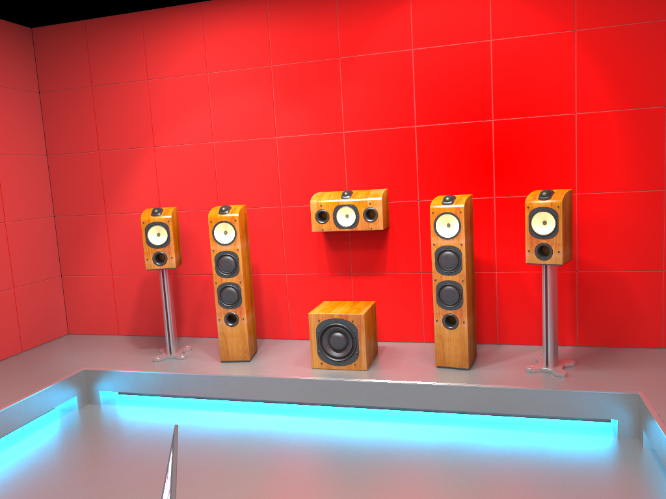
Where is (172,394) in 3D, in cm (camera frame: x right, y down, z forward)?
(-105, 94, 375)

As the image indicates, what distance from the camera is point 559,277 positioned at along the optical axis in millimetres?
3753

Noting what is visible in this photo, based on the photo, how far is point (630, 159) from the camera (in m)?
3.54

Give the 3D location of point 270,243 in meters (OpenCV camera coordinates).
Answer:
(-0.46, -0.05, 4.27)

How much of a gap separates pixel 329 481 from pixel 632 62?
2.97 metres

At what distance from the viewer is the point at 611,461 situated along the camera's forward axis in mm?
2801

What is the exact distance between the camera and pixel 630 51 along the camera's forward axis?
11.4 feet

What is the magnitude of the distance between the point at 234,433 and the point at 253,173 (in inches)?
72.6

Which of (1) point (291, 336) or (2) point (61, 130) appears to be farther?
(2) point (61, 130)

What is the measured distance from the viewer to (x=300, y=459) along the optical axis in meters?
3.01

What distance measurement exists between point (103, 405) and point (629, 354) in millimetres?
3439

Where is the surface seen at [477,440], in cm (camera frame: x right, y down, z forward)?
(78, 103, 310)

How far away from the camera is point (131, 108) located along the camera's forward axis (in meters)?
4.43

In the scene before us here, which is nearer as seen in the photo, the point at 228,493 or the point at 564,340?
the point at 228,493

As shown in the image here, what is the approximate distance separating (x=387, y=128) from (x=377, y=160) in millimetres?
225

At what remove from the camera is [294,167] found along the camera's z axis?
414 centimetres

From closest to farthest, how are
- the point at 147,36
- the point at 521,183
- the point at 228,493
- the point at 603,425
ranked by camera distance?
the point at 228,493 < the point at 603,425 < the point at 521,183 < the point at 147,36

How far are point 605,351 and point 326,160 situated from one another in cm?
222

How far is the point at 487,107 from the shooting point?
3728 mm

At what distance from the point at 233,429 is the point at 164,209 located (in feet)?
5.14

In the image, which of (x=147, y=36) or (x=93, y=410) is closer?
(x=93, y=410)

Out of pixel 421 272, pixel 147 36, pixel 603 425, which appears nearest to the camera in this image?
pixel 603 425

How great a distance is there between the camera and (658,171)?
351cm
